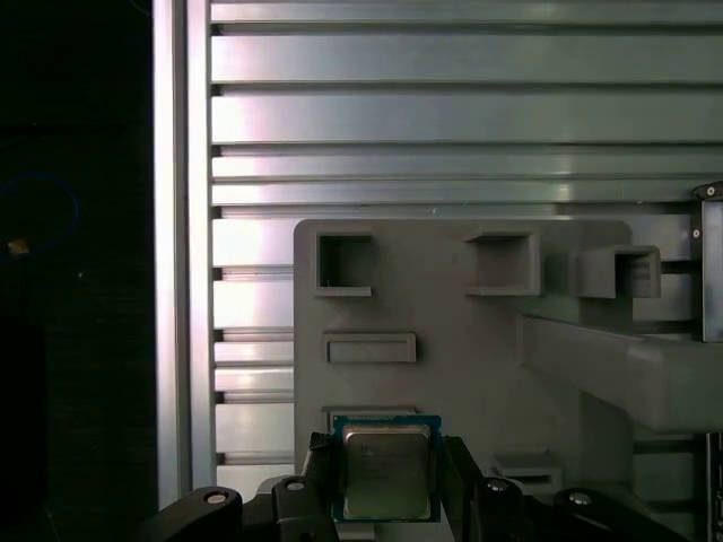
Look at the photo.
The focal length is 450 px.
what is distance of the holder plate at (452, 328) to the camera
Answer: Roughly 28.3cm.
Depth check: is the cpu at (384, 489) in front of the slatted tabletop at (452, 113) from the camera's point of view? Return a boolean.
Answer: True
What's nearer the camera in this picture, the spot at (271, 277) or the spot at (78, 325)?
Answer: The spot at (271, 277).
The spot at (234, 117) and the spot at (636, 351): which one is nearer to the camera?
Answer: The spot at (636, 351).
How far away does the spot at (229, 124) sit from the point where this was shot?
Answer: Roughly 28.8cm.
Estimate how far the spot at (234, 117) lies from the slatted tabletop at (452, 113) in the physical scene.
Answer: Roughly 14.2cm.
